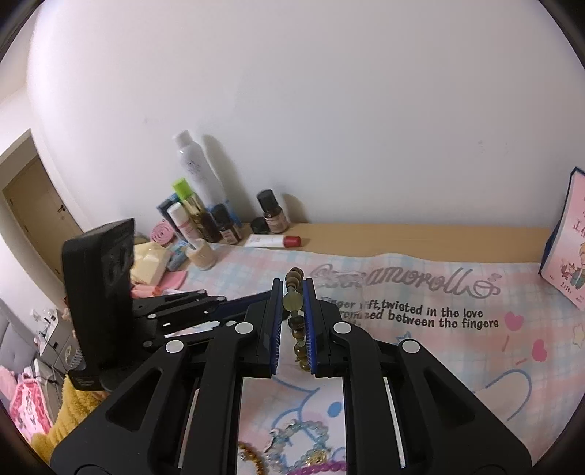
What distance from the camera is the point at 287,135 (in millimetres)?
326

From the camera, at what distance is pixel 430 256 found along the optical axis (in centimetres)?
26.3

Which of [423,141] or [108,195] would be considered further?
[108,195]

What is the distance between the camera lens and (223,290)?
33.9 cm

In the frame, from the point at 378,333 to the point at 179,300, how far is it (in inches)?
7.70

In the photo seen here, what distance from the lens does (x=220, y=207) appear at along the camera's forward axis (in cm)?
40.0

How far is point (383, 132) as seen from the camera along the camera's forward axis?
265mm

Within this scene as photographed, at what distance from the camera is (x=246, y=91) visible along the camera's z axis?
0.941 feet

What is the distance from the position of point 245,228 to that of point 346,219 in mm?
206

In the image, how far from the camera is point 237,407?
1.94 inches

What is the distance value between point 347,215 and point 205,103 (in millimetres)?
316

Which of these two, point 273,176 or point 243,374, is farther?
point 273,176

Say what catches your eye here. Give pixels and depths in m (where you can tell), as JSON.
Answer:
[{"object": "green-capped bottle", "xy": [187, 197], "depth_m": 0.409}, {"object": "tall white spray can", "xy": [197, 164], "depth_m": 0.365}, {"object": "purple strand", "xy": [322, 467]}, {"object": "pastel plaid cloth", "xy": [457, 351], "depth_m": 0.162}, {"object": "pale blue beaded bracelet", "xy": [300, 435]}, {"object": "gold chain", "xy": [252, 457]}]

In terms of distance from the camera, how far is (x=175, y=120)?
1.201 ft

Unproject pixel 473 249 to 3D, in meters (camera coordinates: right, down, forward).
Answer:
(0.256, 0.023, 0.241)

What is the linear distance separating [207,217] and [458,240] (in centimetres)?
44.6

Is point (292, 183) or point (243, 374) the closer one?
point (243, 374)

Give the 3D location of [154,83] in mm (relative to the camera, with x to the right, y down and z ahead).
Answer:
(-278, -301, 314)
